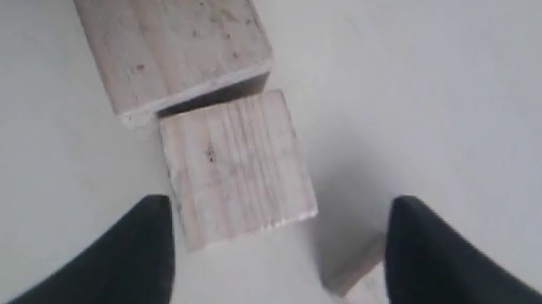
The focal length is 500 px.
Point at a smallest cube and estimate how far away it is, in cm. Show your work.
Location: (238, 172)
Edge pixels: (218, 104), (254, 232)
Size in pixels = √((254 − 218)² + (232 − 104)²) = 133 px
Actual size ≈ 4.7 cm
Distance = focal length × actual size ÷ size in pixels = 500 × 4.7 ÷ 133 = 17.7 cm
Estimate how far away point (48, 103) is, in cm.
23.0
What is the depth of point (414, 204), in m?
0.110
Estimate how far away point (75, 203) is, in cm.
22.0
